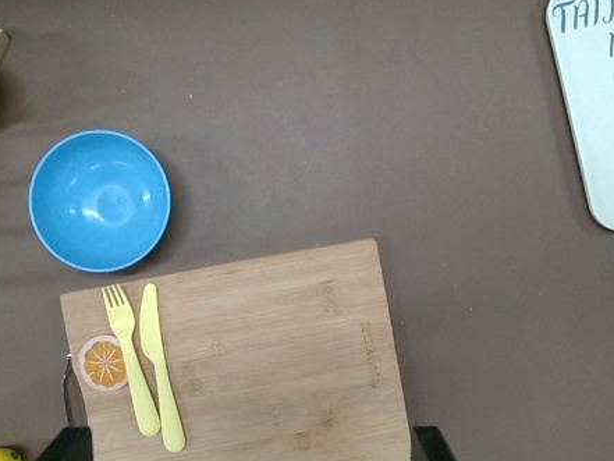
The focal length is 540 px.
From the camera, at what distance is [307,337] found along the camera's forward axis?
55.2 cm

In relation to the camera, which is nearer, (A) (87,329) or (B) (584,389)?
(A) (87,329)

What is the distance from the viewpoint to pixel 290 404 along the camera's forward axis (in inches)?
21.73

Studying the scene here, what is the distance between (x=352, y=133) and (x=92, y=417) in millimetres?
398

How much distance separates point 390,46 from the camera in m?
0.569

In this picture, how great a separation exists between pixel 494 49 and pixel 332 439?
44.1 centimetres

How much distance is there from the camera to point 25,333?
552 millimetres

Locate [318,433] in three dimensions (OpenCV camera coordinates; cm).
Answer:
(1.1, 20.9, 55.3)

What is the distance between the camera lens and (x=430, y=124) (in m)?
0.572

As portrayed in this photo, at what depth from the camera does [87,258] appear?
1.698 ft

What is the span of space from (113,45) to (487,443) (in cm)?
57.5

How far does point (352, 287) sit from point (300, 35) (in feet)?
0.879

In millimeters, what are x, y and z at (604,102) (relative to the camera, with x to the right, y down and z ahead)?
(315, -135, 579)

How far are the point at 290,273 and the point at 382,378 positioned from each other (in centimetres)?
14.3

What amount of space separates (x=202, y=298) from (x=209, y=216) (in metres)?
0.085

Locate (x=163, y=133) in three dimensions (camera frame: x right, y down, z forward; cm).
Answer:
(-15.0, -10.2, 55.8)

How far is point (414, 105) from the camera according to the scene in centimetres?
57.1

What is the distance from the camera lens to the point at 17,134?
0.551 metres

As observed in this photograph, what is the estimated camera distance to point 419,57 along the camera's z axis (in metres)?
0.571
